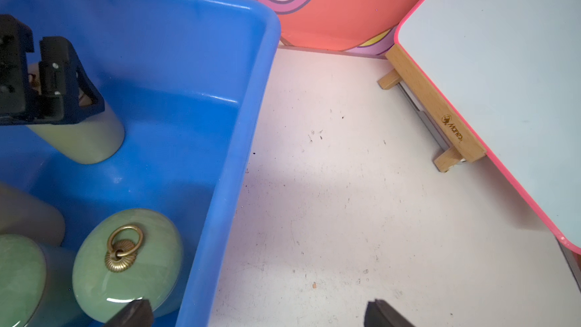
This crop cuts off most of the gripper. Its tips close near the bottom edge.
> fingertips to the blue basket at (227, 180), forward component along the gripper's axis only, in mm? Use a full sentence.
To be level with the blue basket at (227, 180), the gripper must still advance 85 millimeters.
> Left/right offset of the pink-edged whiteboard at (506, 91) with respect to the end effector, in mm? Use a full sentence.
For the fingers to line up with the pink-edged whiteboard at (506, 91), the hand should shift 282 millimeters right.
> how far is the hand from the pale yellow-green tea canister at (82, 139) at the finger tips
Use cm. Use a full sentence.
From the fingertips, the distance to the pale yellow-green tea canister at (82, 139) comes to 28.6 centimeters.
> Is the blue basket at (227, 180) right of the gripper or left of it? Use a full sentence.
Aligning the TCP with the blue basket at (227, 180) requires a shift to the left.
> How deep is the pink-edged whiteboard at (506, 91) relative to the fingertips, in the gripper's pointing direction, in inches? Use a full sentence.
The approach-axis offset between the TCP and the pink-edged whiteboard at (506, 91) is 8.6 inches.
